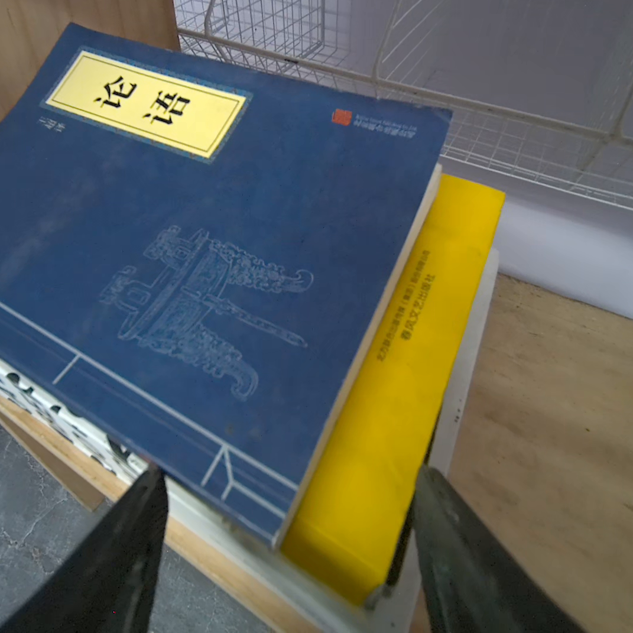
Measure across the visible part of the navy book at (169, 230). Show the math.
True size ≈ 12.9 cm
Endpoints: (57, 397), (274, 75)
Size in the image = √((274 - 57)² + (397 - 75)²) = 388 px
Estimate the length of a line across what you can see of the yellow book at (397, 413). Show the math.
True size ≈ 13.3 cm
Endpoints: (324, 583), (495, 190)
Size in the image = √((495 - 324)² + (583 - 190)²) = 429 px
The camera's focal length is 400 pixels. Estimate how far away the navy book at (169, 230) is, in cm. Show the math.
Depth = focal length · true size / size in the image = 400 · 12.9 / 388 = 13.3 cm
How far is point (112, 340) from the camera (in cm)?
11.3
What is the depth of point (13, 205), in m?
0.148
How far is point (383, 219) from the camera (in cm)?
12.5
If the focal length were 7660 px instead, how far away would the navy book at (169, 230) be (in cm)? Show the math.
Depth = focal length · true size / size in the image = 7660 · 12.9 / 388 = 254.7 cm
